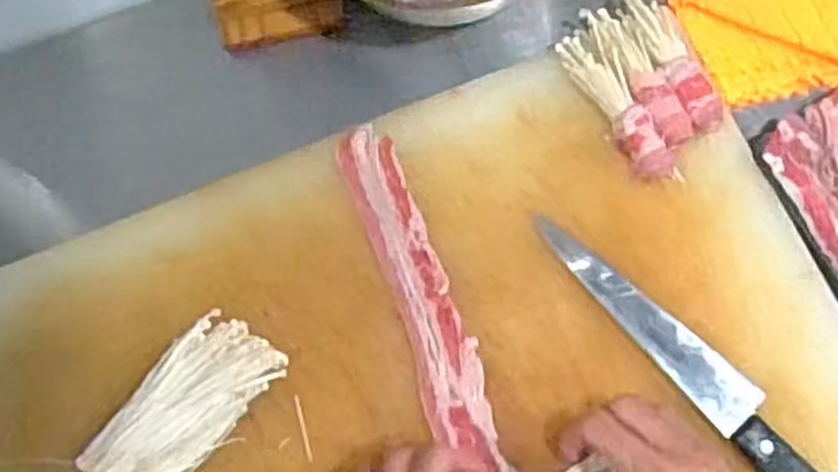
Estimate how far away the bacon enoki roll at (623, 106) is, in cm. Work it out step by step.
Endpoints: (569, 35), (670, 178)
Physical size ≈ 12.6 cm
Size in the image = √((670 − 569)² + (178 − 35)²) = 175 px
Focal length ≈ 880 px
Depth = focal length × physical size / size in the image = 880 × 12.6 / 175 = 63.4 cm
